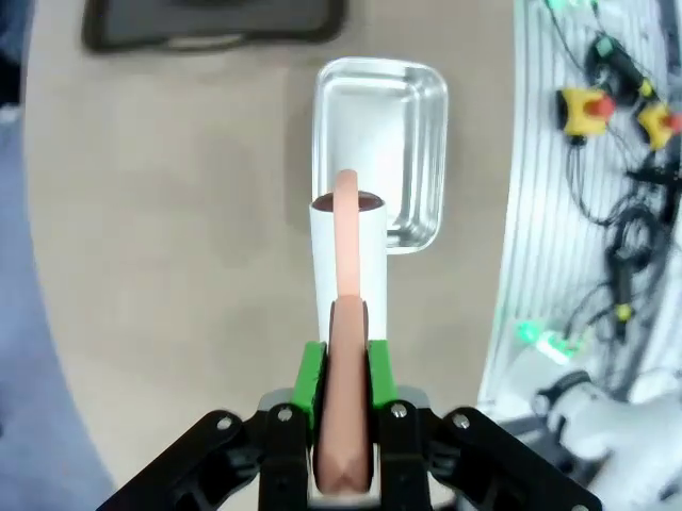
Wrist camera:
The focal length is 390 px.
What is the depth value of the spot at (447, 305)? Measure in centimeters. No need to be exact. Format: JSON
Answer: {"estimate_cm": 47}
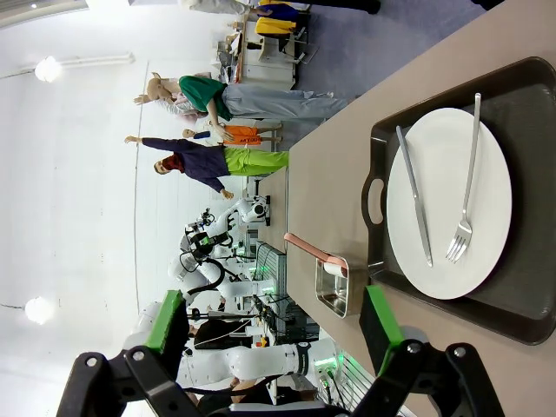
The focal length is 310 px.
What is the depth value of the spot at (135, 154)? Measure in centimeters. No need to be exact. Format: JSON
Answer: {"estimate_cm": 434}
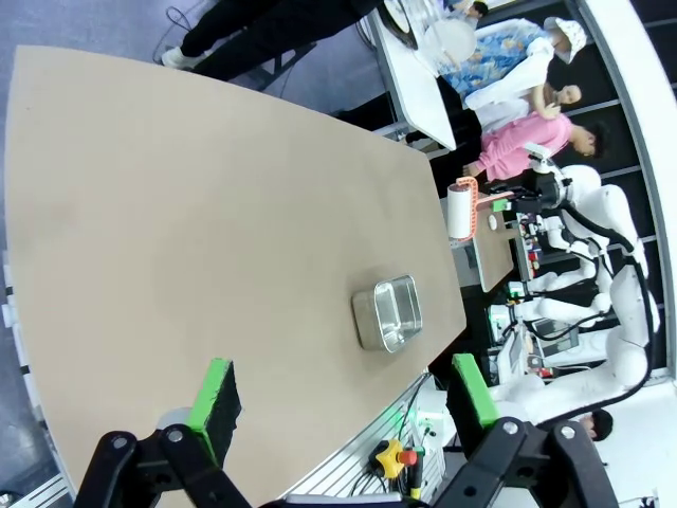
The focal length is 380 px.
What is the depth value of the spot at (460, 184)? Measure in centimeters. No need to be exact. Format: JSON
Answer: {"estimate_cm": 71}
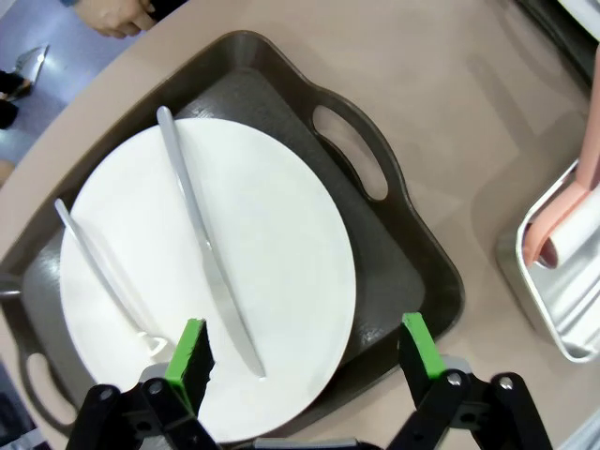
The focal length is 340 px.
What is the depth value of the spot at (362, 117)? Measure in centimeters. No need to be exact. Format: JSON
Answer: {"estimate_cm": 22}
